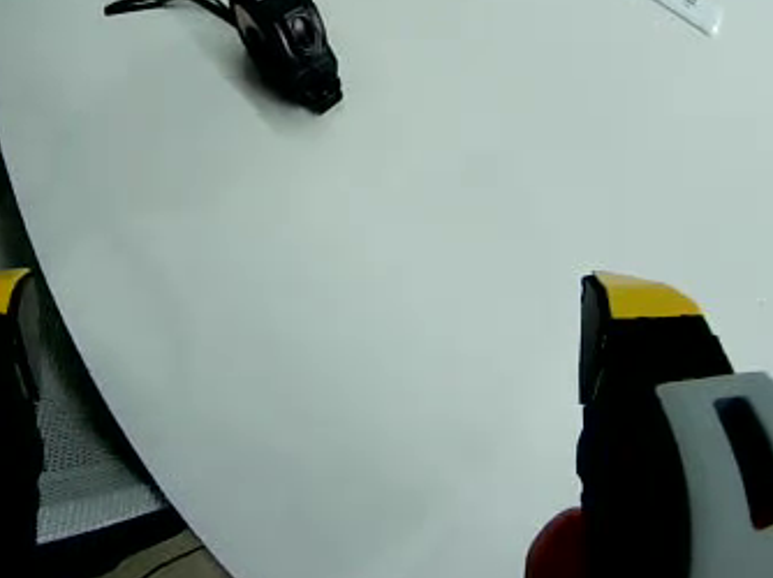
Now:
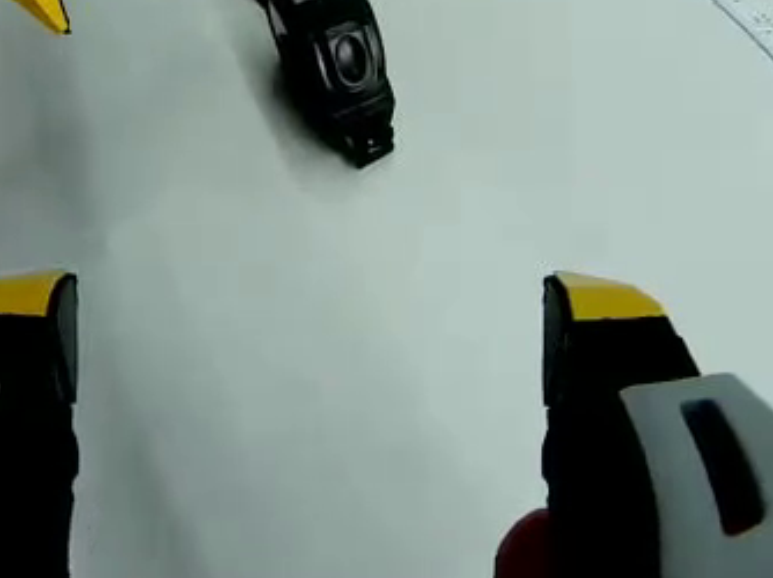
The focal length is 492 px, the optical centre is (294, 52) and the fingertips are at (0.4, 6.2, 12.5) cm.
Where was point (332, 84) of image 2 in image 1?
[293, 52]
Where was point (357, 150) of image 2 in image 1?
[316, 100]
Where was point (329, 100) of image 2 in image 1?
[292, 65]
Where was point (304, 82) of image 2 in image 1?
[270, 57]
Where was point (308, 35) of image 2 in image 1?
[271, 21]
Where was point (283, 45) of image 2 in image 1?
[249, 36]
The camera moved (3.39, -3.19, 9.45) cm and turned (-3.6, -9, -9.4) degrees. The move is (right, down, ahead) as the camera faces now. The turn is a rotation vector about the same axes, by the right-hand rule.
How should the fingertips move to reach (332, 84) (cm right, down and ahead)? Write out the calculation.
Same point in image 1: (293, 52)
Lens distortion: small
Corrected for the turn = (293, 52) rotated by (3.6, 9, 9.4) degrees = (373, 27)
Parallax in y = 27 - 84 = -57 px
Pixels from centre = 27 - 52 = -25 px
Depth = (focal length * move down - pixels from centre * move ahead) / parallax = (492 * (-3.19) - (-25) * 9.45) / (-57) = (-1569.48 - (-236.25)) / (-57) = -1333.23 / (-57) = 23.4 cm
Right of the camera = (x - centre x) * depth / focal length = (332 - 294) * 23.4 / 492 = 1.8 cm
Down from the camera = (y - centre y) * depth / focal length = (84 - 52) * 23.4 / 492 = 1.5 cm
From the fingertips = (right, down, depth) - fingertips = (1.8, 1.5, 23.4) - (0.4, 6.2, 12.5) = (1.4, -4.7, 10.9) cm
Would closing now pinch that exact spot? no
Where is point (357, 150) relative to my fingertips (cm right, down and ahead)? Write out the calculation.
Same point in image 1: (316, 100)
Lens distortion: small
Corrected for the turn = (316, 100) rotated by (3.6, 9, 9.4) degrees = (388, 79)
Parallax in y = 79 - 150 = -71 px
Pixels from centre = 79 - 52 = 27 px
Depth = (focal length * move down - pixels from centre * move ahead) / parallax = (492 * (-3.19) - 27 * 9.45) / (-71) = (-1569.48 - 255.15) / (-71) = -1824.63 / (-71) = 25.7 cm
Right of the camera ~ 3.4 cm
Down from the camera ~ 5.2 cm
From the fingertips = (right, down, depth) - fingertips = (3.4, 5.2, 25.7) - (0.4, 6.2, 12.5) = (3.0, -1.0, 13.2) cm
Would closing now pinch that exact spot? no
